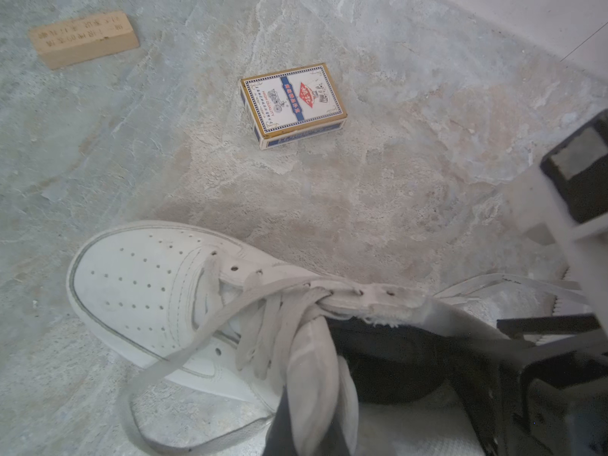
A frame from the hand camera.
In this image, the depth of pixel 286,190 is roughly 9.2 in.
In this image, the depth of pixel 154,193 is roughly 8.2 in.
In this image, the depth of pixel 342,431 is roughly 2.5 in.
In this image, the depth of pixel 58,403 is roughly 6.3 in.
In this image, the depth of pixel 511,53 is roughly 13.3 in.
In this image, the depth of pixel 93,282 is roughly 6.4 in.
